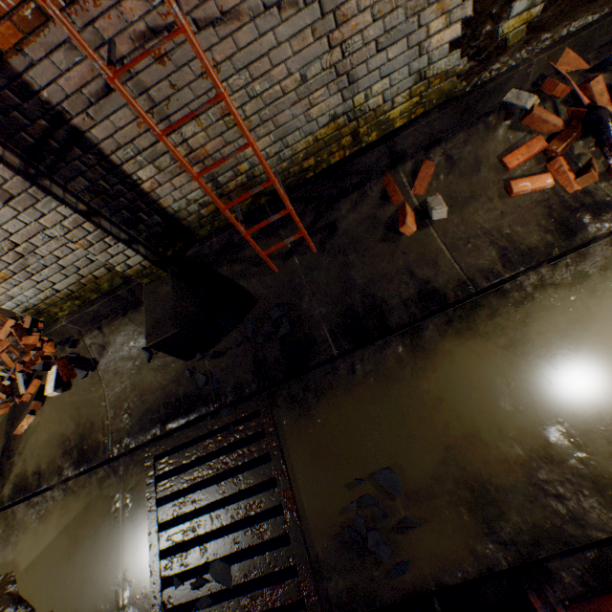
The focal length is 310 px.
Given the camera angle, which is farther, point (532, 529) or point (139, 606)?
point (139, 606)

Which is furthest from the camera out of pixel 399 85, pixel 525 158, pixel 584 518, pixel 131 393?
pixel 131 393

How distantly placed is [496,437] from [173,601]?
2793mm

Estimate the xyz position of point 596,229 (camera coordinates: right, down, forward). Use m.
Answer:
(2.24, -0.59, 2.36)

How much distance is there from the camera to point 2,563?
316 centimetres

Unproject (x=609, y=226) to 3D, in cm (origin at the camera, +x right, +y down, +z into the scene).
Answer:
(232, -61, 234)

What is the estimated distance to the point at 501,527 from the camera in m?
1.96

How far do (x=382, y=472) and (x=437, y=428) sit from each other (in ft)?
1.74

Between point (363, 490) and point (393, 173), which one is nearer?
point (363, 490)

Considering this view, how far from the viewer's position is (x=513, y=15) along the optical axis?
224 cm

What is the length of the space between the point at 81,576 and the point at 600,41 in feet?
21.3

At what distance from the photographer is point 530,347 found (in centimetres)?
230

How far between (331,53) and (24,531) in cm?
529

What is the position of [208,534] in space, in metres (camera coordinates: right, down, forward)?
(-0.81, 1.91, 2.56)

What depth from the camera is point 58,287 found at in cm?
298

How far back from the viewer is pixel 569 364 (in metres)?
2.18

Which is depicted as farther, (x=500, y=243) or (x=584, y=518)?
(x=500, y=243)

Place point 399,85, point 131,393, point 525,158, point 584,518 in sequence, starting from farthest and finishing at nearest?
1. point 131,393
2. point 525,158
3. point 399,85
4. point 584,518

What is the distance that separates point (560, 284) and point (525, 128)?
1.40m

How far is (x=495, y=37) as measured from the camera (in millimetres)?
2342

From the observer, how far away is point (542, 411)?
2.12 metres

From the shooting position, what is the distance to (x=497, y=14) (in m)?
2.21

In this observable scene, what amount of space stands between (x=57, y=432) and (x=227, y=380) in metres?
2.16
